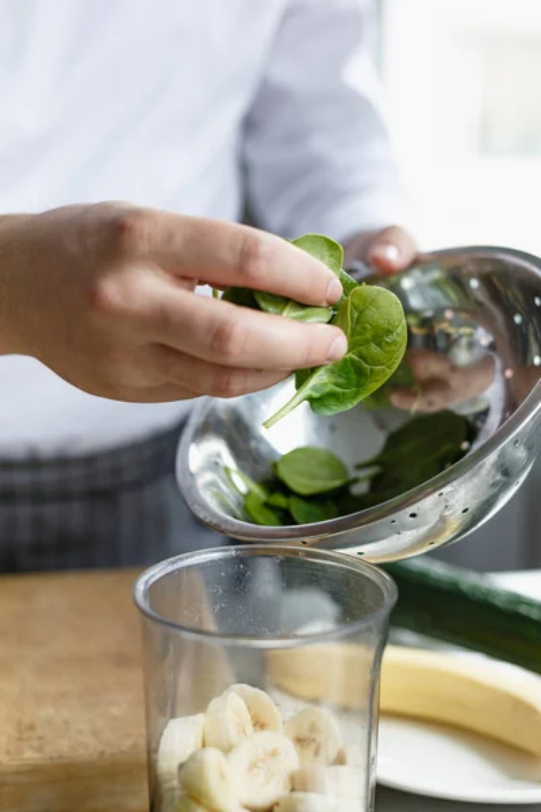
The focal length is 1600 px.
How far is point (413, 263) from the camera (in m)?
0.908
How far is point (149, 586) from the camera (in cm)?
64.3
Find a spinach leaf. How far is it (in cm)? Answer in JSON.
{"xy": [361, 356], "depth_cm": 69.1}
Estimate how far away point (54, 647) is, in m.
0.910
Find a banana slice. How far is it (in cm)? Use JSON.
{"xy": [263, 769], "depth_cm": 60.7}
